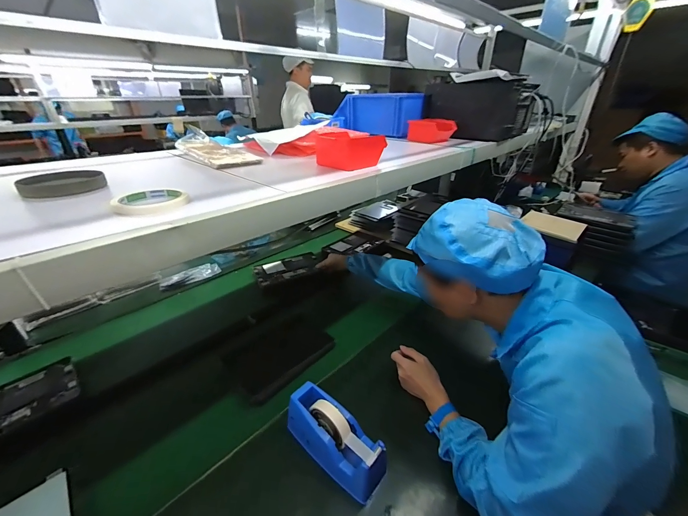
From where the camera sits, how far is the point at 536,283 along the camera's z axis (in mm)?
531

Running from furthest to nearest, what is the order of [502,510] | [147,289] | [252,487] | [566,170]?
[566,170], [147,289], [252,487], [502,510]

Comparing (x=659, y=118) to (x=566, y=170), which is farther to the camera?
(x=566, y=170)

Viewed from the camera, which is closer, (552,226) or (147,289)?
(147,289)

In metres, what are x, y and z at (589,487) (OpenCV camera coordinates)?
(0.347, 0.324, 0.417)

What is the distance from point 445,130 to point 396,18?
2.812 ft

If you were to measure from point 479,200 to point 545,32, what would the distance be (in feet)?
2.681

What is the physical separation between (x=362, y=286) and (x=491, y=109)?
80.3 cm

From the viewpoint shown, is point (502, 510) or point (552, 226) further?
point (552, 226)

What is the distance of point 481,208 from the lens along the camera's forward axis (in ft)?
1.777

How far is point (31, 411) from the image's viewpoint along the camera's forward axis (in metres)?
0.629

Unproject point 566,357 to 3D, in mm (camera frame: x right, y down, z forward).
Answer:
(344, 155, 456)

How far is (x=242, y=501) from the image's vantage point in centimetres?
55.4

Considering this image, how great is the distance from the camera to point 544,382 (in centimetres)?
45.0

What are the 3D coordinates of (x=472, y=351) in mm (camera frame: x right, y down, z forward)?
(370, 270, 850)

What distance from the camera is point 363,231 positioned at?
58.53 inches

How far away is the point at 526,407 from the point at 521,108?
120.7 cm

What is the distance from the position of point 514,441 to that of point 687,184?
1.728m

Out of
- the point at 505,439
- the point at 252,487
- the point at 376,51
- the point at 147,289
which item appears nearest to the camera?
the point at 505,439

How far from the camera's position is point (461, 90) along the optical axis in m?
1.091

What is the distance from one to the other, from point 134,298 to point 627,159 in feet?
8.239

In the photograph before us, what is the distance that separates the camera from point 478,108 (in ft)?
3.586

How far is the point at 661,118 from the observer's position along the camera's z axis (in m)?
1.564
